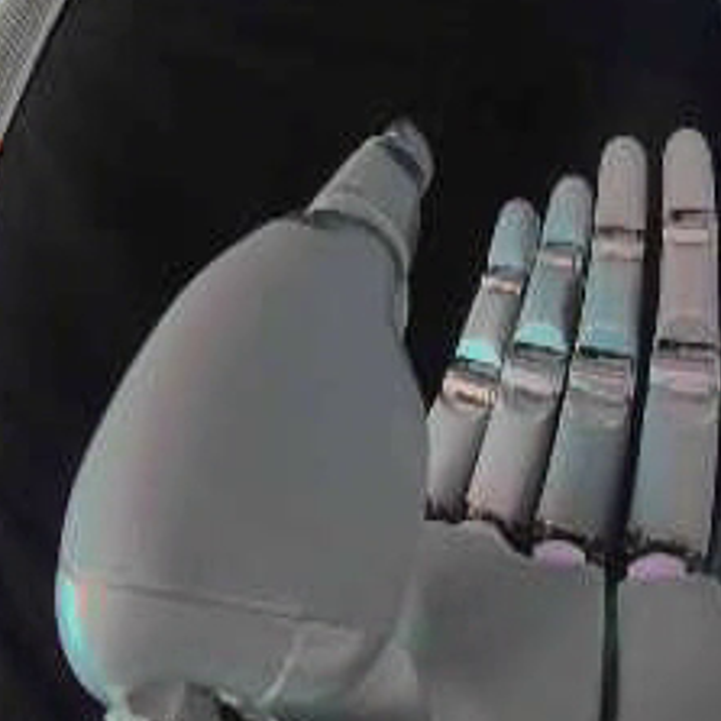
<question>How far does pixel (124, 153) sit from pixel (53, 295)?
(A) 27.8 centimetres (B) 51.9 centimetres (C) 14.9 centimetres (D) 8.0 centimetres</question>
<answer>(A)</answer>
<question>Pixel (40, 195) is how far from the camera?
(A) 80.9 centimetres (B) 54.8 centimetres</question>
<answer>(A)</answer>
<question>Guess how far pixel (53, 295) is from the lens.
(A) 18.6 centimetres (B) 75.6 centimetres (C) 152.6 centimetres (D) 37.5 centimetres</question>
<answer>(B)</answer>
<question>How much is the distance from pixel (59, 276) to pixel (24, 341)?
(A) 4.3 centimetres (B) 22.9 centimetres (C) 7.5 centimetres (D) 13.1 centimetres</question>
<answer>(D)</answer>
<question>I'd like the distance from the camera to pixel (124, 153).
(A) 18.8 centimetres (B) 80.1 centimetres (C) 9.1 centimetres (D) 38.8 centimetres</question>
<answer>(B)</answer>
